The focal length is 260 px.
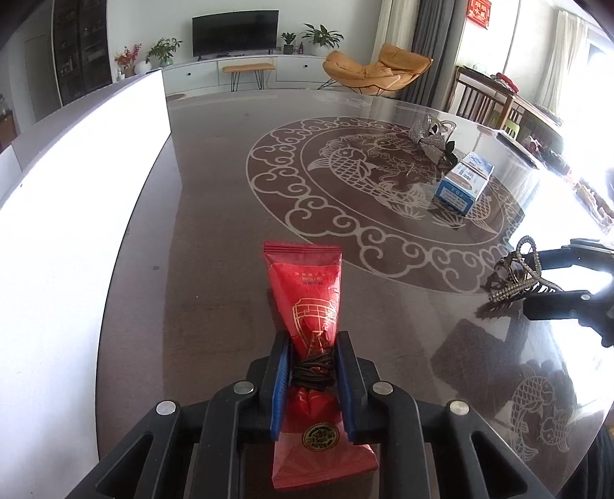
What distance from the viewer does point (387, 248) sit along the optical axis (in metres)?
0.181

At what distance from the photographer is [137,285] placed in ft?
0.465

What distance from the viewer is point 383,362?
0.124 metres

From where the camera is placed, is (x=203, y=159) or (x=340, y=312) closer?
(x=340, y=312)

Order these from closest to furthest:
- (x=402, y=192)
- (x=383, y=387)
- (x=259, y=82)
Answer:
(x=383, y=387), (x=402, y=192), (x=259, y=82)

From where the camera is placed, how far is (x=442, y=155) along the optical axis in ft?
0.948

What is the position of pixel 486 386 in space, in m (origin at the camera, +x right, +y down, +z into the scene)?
(0.113, 0.082, 0.114)

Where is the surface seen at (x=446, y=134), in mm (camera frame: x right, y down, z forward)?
(188, -161, 287)

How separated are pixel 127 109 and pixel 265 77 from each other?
264.3 cm

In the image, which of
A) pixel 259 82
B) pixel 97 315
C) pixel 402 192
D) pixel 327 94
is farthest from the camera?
pixel 259 82

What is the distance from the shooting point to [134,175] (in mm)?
191

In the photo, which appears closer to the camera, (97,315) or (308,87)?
(97,315)

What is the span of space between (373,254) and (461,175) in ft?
0.523

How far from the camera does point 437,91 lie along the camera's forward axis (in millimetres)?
1945

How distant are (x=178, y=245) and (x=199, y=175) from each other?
9.2cm

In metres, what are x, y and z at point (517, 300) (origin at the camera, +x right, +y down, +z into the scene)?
(0.178, 0.037, 0.159)

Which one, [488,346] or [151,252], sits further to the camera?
[151,252]

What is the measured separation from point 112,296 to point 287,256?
0.123 m

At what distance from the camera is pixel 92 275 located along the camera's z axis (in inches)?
4.64

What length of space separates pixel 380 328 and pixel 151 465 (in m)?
0.131

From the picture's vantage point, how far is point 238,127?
0.312 metres

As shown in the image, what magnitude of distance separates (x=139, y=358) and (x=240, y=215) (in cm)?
12.5

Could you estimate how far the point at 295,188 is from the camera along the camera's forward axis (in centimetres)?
21.9
